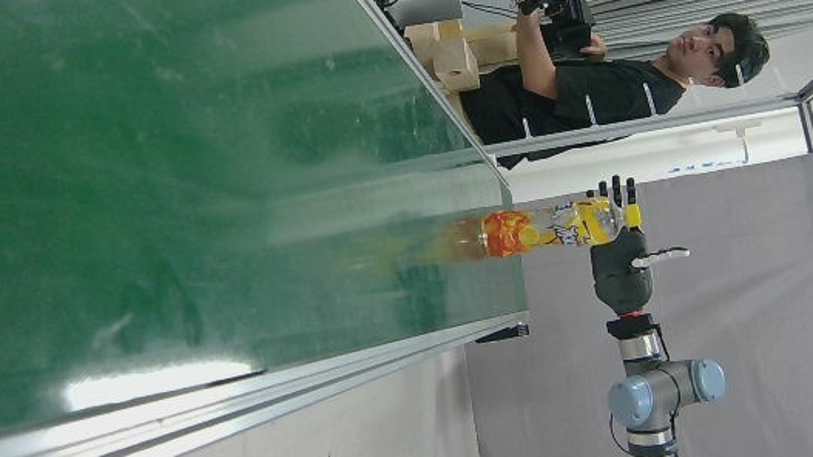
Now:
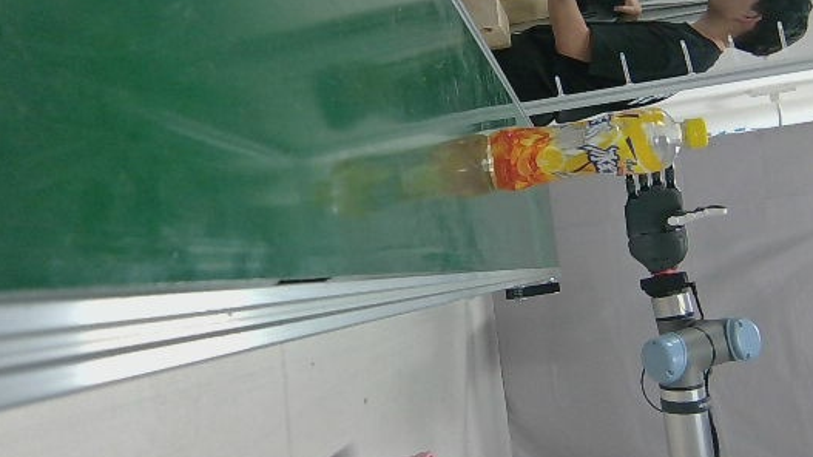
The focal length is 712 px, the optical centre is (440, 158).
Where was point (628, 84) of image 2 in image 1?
[593, 125]
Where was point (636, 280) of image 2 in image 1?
[603, 322]
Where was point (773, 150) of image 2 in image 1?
[734, 190]
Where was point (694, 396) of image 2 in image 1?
[661, 438]
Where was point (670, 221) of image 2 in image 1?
[634, 263]
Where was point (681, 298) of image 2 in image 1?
[647, 340]
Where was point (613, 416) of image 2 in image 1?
out of view
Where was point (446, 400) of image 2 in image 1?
[415, 450]
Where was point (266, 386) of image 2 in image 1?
[225, 450]
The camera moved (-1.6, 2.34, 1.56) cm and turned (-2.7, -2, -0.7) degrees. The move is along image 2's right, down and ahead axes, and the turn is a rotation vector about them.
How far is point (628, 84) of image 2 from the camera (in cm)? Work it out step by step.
Same point in image 1: (593, 125)
Lens distortion: small
Without the rotation = (593, 125) rotated by (2.7, 2, 0.7) degrees = (620, 93)
Disparity in y = 93 - 84 = 9 px, too small to triangulate
Depth by eye: about 176.4 cm
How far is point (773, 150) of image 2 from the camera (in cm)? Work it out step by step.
Same point in image 1: (734, 190)
Lens distortion: small
Without the rotation = (734, 190) rotated by (2.7, 2, 0.7) degrees = (763, 160)
Disparity in x = 763 - 773 = -10 px
Pixels from centre = 763 - 440 = 323 px
Depth = (focal length * move right - pixels from centre * move ahead) / disparity = (712 * (-1.6) - 323 * 1.56) / (-10) = (-1139.2 - 503.88) / (-10) = -1643.08 / (-10) = 164.3 cm
